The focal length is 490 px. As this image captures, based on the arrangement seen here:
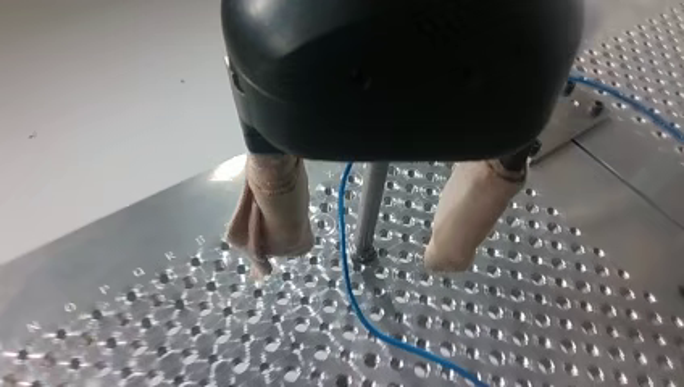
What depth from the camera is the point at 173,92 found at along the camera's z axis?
0.39 metres

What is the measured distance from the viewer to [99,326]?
27.4 centimetres

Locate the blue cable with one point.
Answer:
(347, 279)

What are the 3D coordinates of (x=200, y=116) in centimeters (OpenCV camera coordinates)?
(-11.1, -7.0, 37.3)

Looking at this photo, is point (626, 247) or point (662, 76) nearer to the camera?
point (626, 247)

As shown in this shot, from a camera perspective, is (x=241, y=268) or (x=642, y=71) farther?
(x=642, y=71)

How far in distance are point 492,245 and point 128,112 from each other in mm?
282

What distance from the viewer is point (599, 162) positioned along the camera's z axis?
377mm

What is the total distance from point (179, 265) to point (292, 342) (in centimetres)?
8.5

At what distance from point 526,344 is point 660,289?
103 mm

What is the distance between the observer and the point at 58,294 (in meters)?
0.28

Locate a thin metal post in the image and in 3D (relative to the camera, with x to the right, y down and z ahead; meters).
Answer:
(367, 213), at (0.011, 0.003, 0.272)

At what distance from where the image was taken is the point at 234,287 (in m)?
0.29

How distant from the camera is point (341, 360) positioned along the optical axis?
274mm

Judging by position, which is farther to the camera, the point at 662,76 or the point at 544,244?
the point at 662,76

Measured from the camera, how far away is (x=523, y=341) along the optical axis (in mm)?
290

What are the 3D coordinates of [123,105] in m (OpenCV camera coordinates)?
(-0.170, -0.078, 0.374)

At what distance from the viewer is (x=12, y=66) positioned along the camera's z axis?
0.39m

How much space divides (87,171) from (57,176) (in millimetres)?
19
